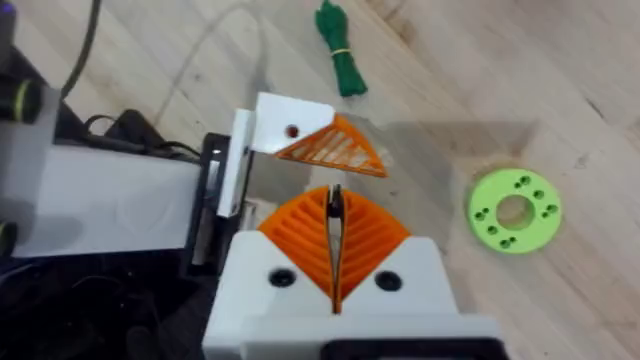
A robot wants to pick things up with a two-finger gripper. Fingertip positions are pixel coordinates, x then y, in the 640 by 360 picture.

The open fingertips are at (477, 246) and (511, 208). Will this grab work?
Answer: Yes

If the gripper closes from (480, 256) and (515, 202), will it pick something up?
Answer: Yes

